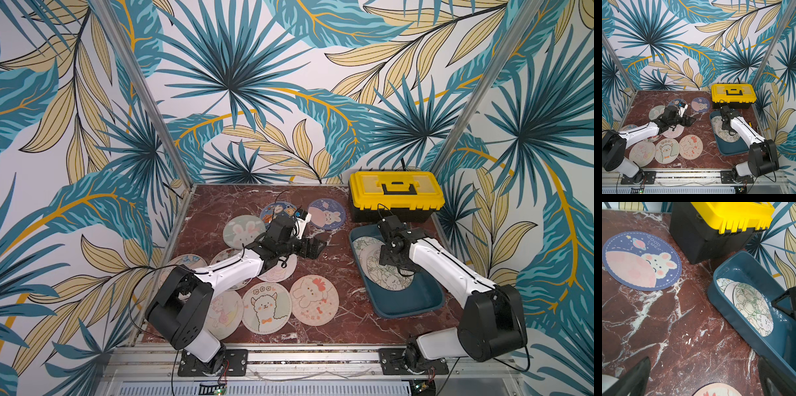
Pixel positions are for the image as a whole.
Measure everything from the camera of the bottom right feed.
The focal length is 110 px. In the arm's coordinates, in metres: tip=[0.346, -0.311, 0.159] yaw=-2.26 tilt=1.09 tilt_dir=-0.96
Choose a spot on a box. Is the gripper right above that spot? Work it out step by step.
Box: pixel (734, 319)
Going straight down, the gripper lands at: (669, 365)
Offset right in the picture ≈ 0.134 m
Offset up in the picture ≈ 0.092 m
Picture right, in the arm's axes = (cos(yaw), sin(yaw)) = (cos(-2.26), sin(-2.26)) = (-0.636, -0.772)
Picture up, in the arm's axes = (-sin(yaw), cos(yaw)) = (0.772, -0.636)
Move = offset right × picture right + offset up × picture up = 0.134 × (-0.636, -0.772) + 0.092 × (0.772, -0.636) = (-0.014, -0.162) m
Goal = tip + move = (0.346, -0.311) + (-0.014, -0.162) = (0.332, -0.473) m
Length of the move = √((-0.014)² + (-0.162)²) = 0.163 m
Lined up (within 0.02 m)? 0.163 ≥ 0.02, so no
